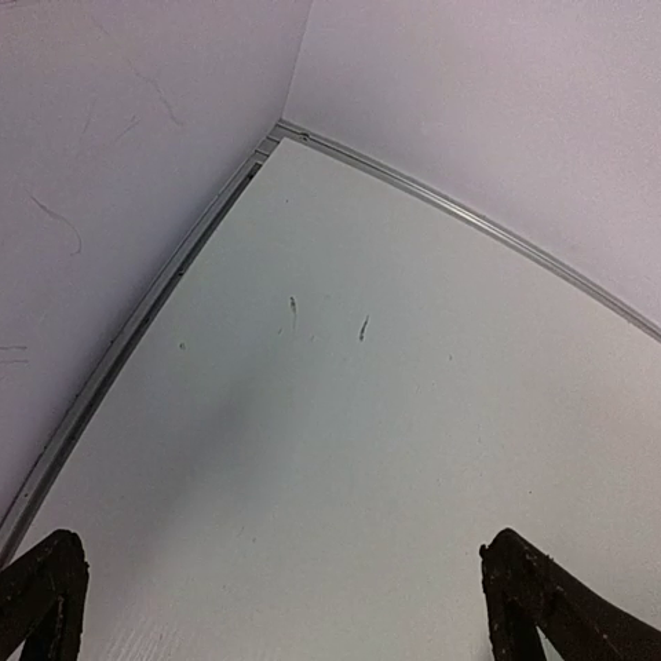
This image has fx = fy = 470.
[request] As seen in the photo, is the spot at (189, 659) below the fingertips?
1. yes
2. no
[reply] 1. yes
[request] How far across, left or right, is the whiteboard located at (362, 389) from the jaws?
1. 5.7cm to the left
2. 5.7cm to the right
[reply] 2. 5.7cm to the right
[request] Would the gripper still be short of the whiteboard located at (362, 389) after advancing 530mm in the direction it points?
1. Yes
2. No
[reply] 2. No
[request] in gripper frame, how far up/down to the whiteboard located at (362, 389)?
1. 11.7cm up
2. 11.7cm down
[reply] 2. 11.7cm down
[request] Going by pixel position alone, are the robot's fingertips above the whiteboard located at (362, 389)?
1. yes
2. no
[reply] 2. no
